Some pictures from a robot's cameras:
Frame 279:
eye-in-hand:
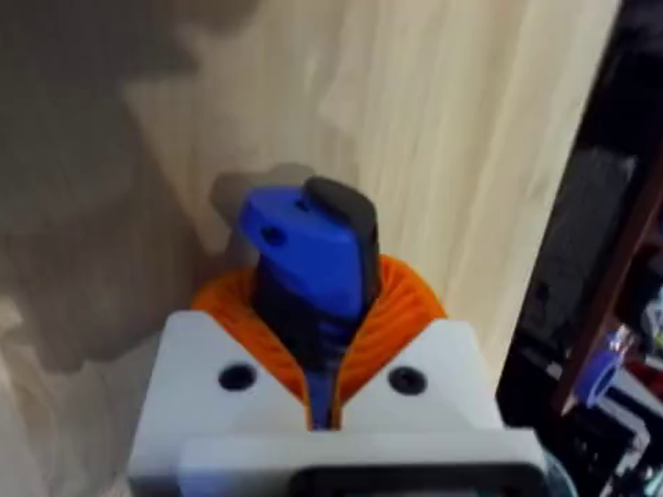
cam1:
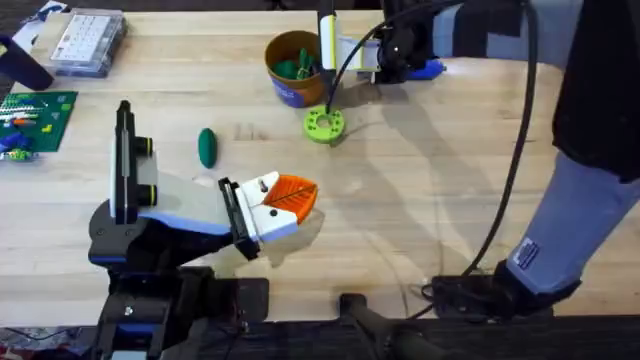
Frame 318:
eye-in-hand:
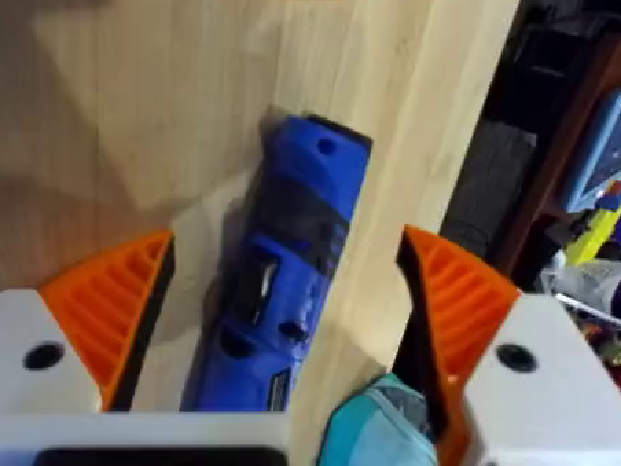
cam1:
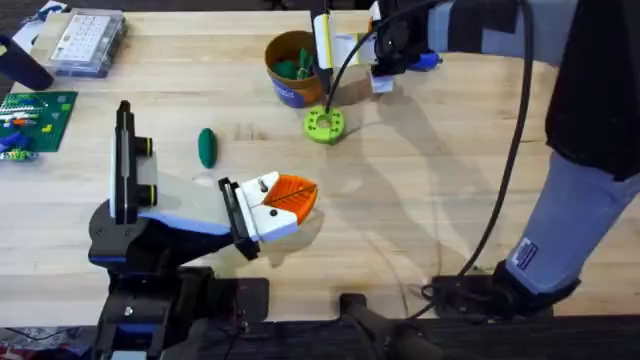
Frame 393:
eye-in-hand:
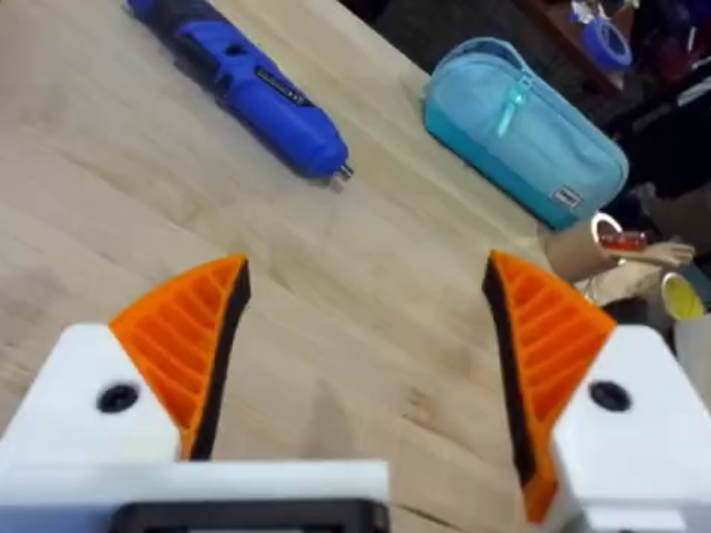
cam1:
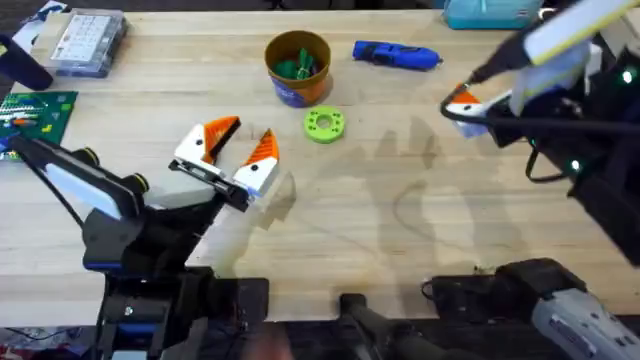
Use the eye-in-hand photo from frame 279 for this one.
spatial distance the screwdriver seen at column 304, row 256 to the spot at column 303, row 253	0.1cm
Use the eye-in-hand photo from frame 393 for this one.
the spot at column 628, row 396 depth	11.8cm
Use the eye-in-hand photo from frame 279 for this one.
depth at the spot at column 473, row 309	33.1cm
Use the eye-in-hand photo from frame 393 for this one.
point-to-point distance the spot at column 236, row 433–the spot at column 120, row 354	12.9cm
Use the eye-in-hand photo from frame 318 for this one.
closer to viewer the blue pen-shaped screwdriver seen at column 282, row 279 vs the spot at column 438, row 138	the blue pen-shaped screwdriver seen at column 282, row 279
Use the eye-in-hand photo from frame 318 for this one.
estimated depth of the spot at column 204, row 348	24.6cm
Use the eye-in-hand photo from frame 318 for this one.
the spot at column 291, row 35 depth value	18.7cm
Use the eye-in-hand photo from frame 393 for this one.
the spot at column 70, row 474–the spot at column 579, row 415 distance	9.8cm
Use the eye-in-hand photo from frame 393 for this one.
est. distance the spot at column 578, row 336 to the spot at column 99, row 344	11.9cm
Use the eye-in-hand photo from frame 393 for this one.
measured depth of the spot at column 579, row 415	11.3cm
